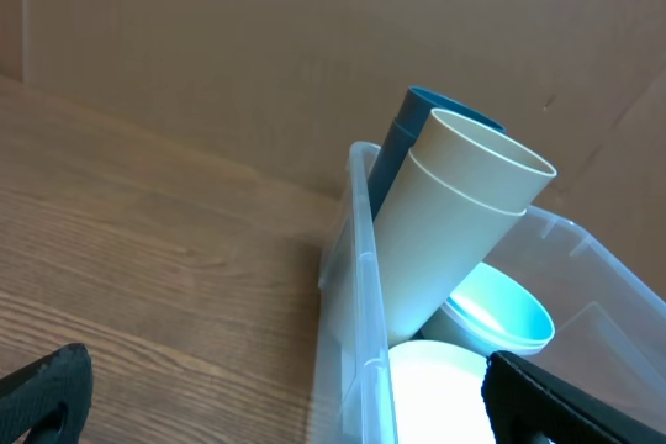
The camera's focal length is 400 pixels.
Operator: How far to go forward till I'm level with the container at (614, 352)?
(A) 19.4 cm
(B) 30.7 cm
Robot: (A)
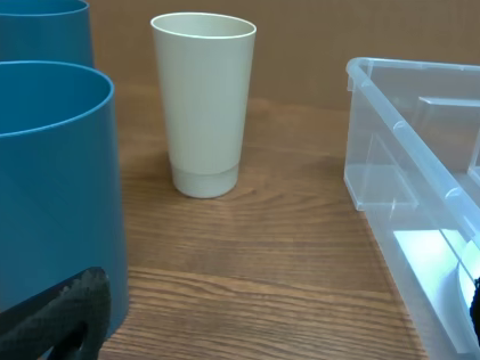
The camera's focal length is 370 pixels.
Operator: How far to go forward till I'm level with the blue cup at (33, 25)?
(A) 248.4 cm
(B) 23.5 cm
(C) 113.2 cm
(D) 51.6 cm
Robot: (B)
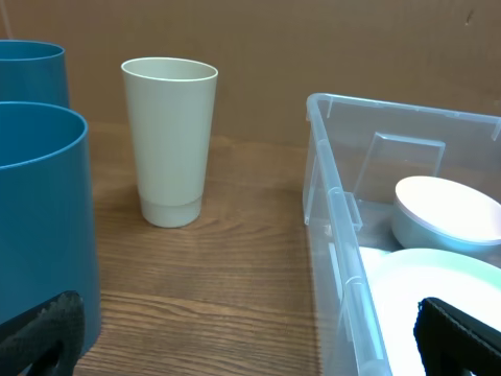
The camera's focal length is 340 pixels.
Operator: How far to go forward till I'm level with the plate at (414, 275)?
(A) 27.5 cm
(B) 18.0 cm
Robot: (B)
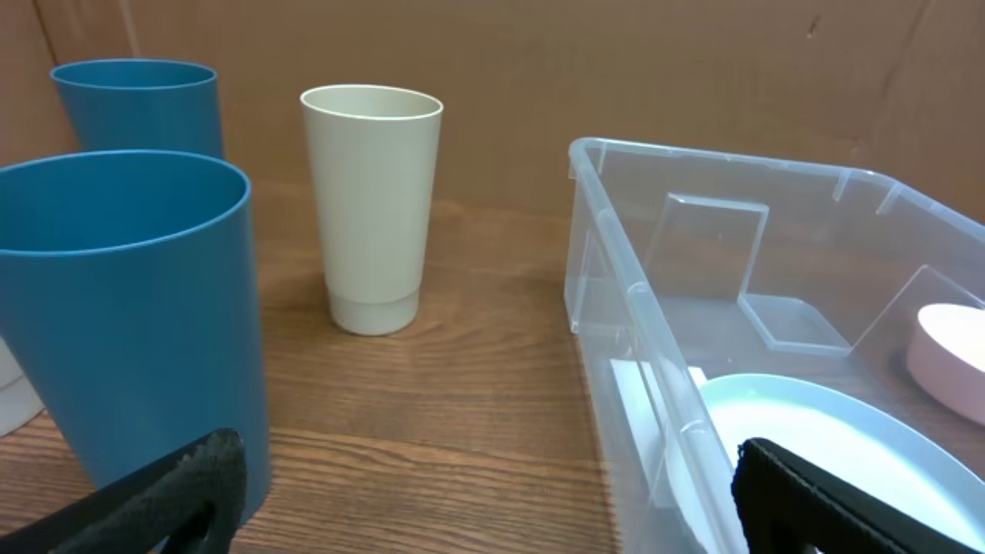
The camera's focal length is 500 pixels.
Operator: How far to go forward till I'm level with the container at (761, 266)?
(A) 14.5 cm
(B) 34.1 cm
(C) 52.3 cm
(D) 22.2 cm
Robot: (B)
